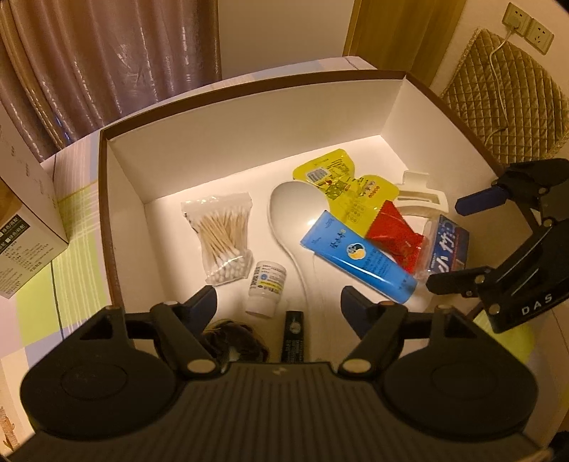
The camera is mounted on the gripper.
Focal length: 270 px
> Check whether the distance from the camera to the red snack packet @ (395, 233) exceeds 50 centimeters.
no
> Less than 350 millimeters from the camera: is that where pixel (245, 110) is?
yes
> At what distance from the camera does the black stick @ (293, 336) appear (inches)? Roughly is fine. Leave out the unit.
8
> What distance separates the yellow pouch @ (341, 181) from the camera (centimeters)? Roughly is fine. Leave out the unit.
29
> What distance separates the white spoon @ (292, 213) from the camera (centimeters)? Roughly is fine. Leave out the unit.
26
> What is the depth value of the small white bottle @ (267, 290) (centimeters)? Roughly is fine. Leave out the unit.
22
